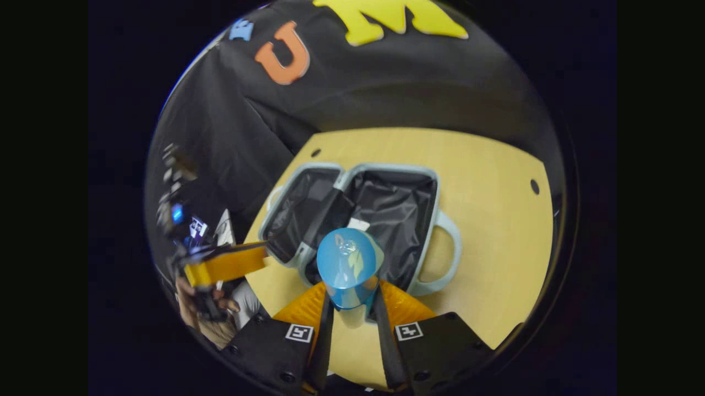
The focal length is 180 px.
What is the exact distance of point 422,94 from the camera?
1.243ft

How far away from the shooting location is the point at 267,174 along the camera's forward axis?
831mm

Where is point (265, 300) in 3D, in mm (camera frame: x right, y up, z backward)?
(-274, -352, -411)

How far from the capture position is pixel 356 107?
48.9cm

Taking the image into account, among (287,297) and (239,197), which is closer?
(287,297)

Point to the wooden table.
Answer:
[485, 220]

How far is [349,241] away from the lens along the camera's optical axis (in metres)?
0.09

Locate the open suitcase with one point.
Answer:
(435, 220)

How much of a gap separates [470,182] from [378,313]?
1.216 feet

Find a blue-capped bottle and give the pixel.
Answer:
(348, 260)

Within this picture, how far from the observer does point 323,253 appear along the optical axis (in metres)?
0.09

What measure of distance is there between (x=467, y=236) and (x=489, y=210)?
83 mm

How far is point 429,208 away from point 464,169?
163 mm

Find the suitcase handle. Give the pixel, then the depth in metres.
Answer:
(455,247), 0.282 metres

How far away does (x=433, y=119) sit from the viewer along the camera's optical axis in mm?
443

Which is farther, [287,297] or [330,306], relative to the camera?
[287,297]

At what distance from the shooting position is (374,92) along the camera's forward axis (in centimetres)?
41.4

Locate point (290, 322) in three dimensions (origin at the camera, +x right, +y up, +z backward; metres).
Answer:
(-0.036, -0.079, -0.071)

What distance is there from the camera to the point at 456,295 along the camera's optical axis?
22.4cm

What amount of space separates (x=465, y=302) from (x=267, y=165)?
92.7cm

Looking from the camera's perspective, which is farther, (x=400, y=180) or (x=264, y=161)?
(x=264, y=161)
